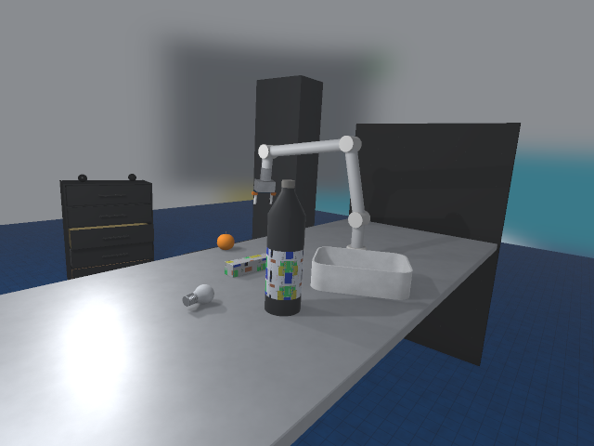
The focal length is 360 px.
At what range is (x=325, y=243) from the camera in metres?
1.512

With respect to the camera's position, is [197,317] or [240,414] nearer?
[240,414]

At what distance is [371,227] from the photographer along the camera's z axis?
191.7 centimetres

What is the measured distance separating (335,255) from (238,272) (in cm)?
32.1

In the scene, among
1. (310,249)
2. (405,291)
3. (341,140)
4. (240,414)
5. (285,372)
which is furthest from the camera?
(310,249)

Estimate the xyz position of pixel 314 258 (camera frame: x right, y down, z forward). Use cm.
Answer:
(5.0, 10.3, 103.1)

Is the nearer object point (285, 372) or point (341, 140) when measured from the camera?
point (285, 372)

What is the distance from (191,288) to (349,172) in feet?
2.268

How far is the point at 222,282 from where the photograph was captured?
1.022 meters

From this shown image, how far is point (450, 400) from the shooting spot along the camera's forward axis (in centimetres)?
153.4

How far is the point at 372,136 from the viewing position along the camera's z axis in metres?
2.002

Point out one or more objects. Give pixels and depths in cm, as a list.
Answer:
- bin [361,278]: 96.7 cm
- bottle [285,253]: 80.0 cm
- box [245,265]: 108.5 cm
- bulb [200,295]: 84.4 cm

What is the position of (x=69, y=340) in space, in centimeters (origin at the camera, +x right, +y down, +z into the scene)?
(-43.5, 22.4, 68.3)

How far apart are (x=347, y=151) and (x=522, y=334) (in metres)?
1.726

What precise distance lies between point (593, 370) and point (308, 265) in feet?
5.566

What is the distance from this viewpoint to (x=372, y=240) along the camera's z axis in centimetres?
162.4

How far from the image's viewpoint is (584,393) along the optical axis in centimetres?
162.6

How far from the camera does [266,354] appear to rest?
2.204 feet
